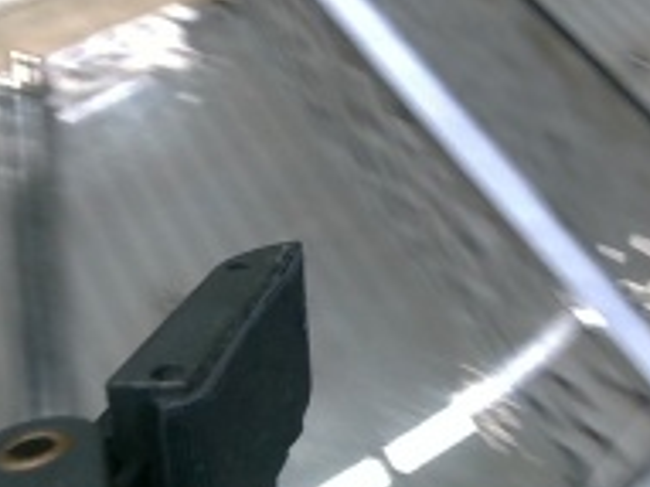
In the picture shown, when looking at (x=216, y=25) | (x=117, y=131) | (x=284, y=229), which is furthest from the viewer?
(x=216, y=25)

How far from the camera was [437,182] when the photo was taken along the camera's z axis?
191 millimetres

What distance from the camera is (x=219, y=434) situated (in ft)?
0.240

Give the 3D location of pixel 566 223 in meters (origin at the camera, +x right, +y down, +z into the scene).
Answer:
(0.083, -0.007, 0.245)

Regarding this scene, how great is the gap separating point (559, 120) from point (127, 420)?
0.180 m

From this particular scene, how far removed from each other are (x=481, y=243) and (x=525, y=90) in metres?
0.072

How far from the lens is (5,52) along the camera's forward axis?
0.311 m

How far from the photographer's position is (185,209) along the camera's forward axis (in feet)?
0.889

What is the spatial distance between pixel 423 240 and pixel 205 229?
0.079 meters

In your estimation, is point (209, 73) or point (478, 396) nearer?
point (478, 396)

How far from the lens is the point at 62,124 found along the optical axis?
299 mm

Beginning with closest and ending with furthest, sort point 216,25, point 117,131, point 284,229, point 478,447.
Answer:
point 478,447 < point 284,229 < point 117,131 < point 216,25

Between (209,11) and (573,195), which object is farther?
(209,11)

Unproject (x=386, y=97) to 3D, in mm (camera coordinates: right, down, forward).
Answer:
(17, -39, 195)

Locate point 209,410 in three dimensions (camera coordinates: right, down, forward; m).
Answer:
(-0.010, 0.015, 0.070)

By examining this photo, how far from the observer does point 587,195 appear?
0.224 meters

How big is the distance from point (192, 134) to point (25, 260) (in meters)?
0.070

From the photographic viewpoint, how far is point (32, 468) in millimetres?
68

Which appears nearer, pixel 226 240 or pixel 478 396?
pixel 478 396

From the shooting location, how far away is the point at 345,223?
260 millimetres

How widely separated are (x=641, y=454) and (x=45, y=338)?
0.185 m

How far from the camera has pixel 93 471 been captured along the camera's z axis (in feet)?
0.218

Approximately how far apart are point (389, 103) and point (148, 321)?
109 mm
